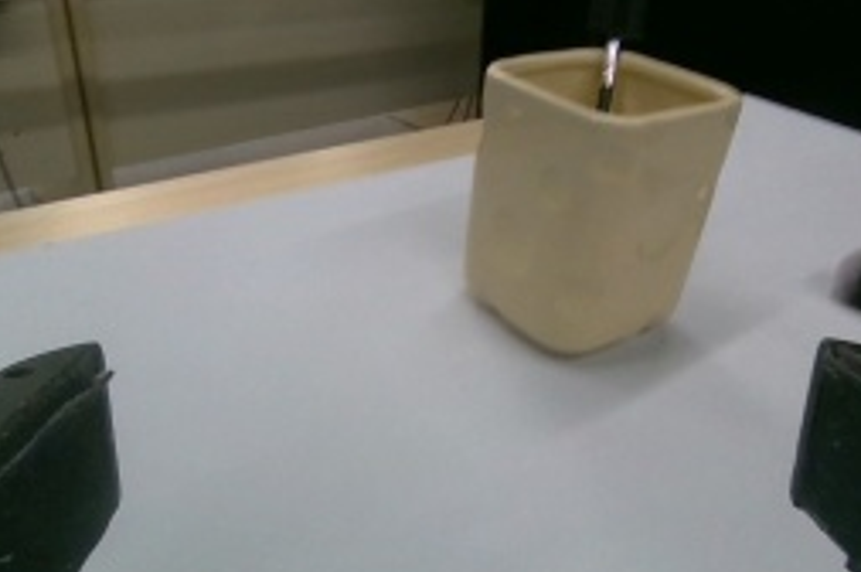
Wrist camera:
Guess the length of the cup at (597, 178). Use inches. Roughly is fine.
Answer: 5 inches.
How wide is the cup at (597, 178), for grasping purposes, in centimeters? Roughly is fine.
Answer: 10 centimeters.
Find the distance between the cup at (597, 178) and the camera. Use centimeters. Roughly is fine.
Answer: 27 centimeters.
